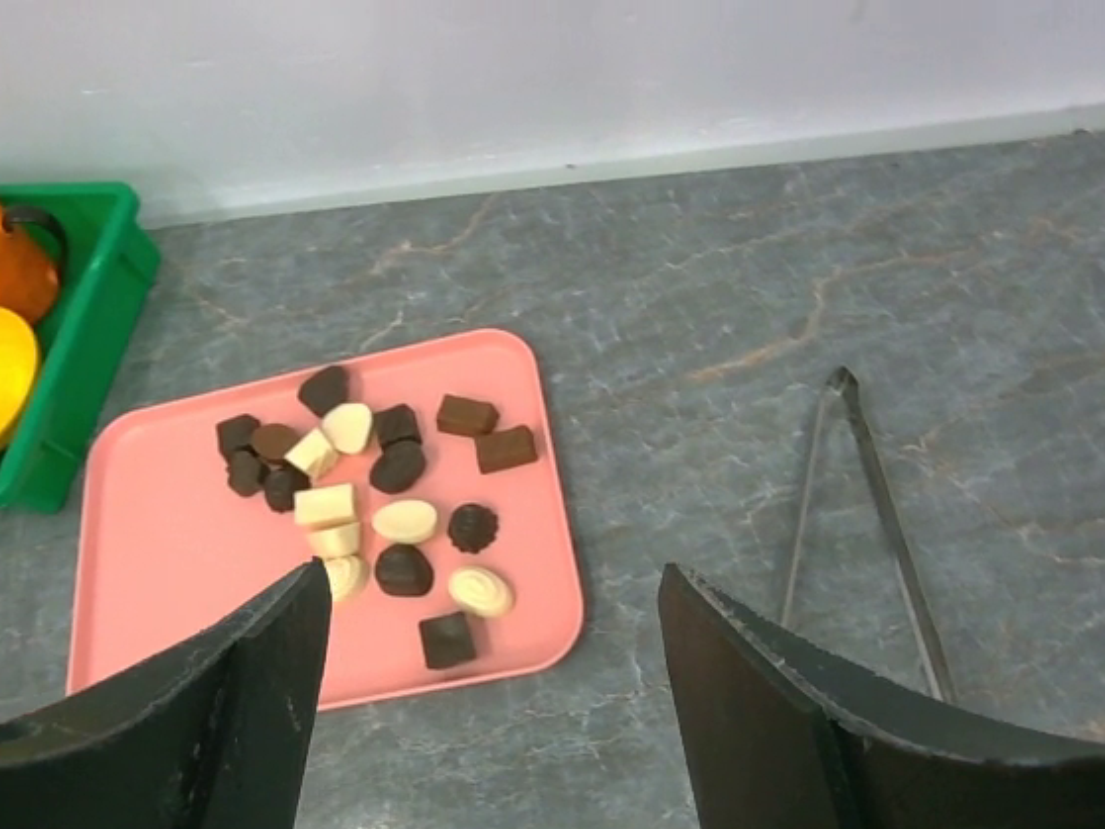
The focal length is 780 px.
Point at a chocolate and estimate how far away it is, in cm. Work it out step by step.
Location: (461, 416)
Endpoints: (440, 412), (494, 423)
Size in the image = sqrt((494 - 440)**2 + (423 - 412)**2) = 55 px
Physical size ~ 3.5 cm
Distance = focal length * physical size / size in the image = 780 * 3.5 / 55 = 49.6 cm
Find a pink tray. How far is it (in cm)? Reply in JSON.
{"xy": [176, 549], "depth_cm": 48.8}
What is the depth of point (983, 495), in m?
0.415
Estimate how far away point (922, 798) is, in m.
0.061
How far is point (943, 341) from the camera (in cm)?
45.5
